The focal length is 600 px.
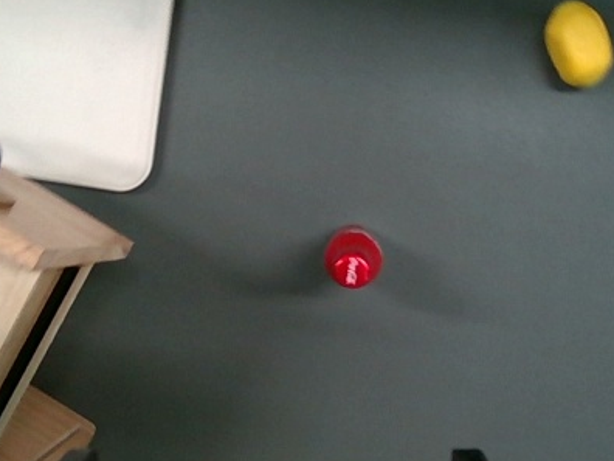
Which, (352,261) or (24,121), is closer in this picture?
(352,261)

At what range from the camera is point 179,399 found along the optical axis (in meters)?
0.67

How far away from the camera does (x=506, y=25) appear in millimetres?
622

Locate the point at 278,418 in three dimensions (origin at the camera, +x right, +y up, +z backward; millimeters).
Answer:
(-33, -212, -667)

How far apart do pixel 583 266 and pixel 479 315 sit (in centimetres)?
12.1

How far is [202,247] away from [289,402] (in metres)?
0.20

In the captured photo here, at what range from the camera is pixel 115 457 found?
683 mm

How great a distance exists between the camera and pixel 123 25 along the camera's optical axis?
0.65 m

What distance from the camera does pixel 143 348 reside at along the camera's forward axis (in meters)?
0.67

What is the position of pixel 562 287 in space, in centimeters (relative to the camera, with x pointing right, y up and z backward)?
(27.3, -6.2, -63.6)

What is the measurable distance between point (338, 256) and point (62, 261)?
20.2 cm

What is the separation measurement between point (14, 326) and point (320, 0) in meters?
0.44

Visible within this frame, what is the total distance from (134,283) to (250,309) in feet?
0.44

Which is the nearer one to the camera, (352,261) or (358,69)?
(352,261)

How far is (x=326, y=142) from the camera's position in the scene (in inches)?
25.30

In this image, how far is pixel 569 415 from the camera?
64.4cm

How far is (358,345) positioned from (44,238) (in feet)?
1.23

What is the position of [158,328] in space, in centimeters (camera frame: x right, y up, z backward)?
(-16.7, -11.1, -66.9)

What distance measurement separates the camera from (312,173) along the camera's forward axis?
646 mm

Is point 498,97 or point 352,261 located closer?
point 352,261

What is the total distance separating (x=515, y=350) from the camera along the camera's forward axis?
0.64 metres
